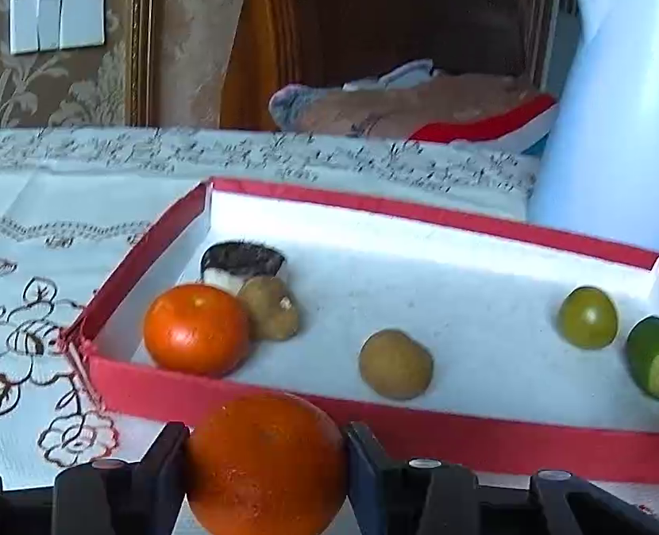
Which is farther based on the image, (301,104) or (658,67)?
(301,104)

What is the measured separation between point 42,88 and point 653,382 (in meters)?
0.916

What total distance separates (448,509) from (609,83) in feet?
1.320

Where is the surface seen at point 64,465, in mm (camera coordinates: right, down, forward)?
(-92, 70, 187)

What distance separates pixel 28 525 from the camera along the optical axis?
0.084 m

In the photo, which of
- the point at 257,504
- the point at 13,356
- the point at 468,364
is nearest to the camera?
the point at 257,504

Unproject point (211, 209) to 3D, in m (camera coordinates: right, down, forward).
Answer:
(-0.073, -0.037, 0.368)

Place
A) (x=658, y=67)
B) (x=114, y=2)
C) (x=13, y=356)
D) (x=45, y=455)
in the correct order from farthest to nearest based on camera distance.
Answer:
(x=114, y=2) > (x=658, y=67) > (x=13, y=356) > (x=45, y=455)

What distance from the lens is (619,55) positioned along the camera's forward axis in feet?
1.258

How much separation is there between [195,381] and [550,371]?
18.0cm

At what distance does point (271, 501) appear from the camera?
12.1 centimetres

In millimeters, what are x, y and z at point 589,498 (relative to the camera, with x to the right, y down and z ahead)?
(44, 37, 86)

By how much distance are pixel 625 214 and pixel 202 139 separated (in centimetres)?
39.5

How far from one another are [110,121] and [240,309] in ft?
2.837

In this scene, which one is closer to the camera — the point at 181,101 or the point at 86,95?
the point at 86,95

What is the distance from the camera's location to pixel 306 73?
124.2 centimetres

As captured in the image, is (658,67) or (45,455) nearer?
(45,455)

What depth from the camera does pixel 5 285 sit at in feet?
0.941

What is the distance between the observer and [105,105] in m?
0.960

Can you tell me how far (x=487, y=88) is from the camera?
65.24 inches

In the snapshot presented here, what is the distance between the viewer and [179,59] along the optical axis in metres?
1.120

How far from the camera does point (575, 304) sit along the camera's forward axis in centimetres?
29.7

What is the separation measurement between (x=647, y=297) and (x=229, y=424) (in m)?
0.341
